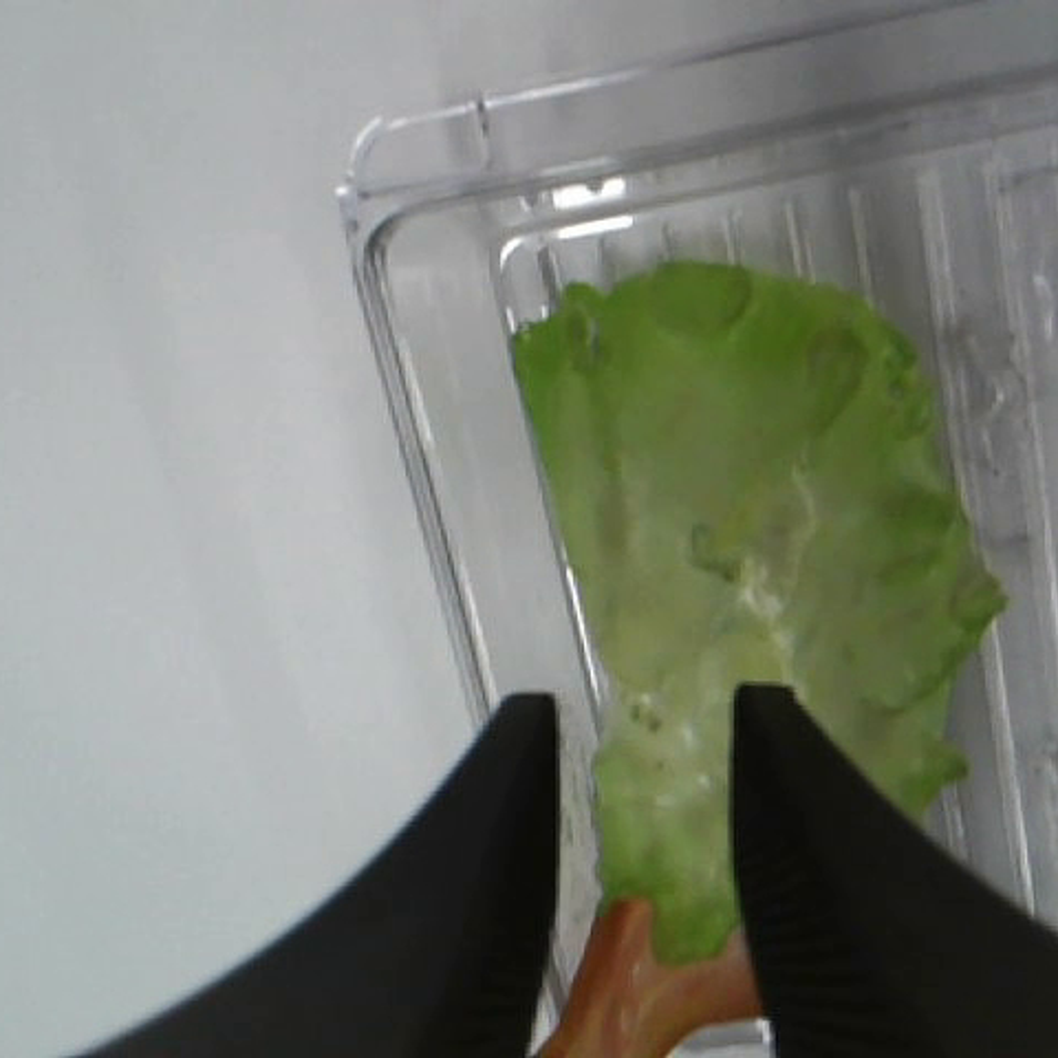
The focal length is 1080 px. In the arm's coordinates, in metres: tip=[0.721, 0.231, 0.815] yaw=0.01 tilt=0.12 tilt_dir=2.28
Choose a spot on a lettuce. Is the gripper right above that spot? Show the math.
Lettuce: pixel (754, 501)
Going straight down, the gripper lands at: (652, 615)
Error right in the image: about 0.014 m
Error up in the image: about 0.018 m
Image right, in the arm's axes = (cos(yaw), sin(yaw)) = (cos(0.01), sin(0.01)) = (1.000, 0.010)
Image up, in the arm's axes = (-sin(yaw), cos(yaw)) = (-0.010, 1.000)
Move = error right * image right + error up * image up = 0.014 * (1.000, 0.010) + 0.018 * (-0.010, 1.000) = (0.014, 0.018) m
Goal = tip + move = (0.721, 0.231) + (0.014, 0.018) = (0.735, 0.249) m
Distance to move = sqrt(0.014^2 + 0.018^2) = 0.023 m
Lined up (within 0.02 m)? 0.023 >= 0.02, so no
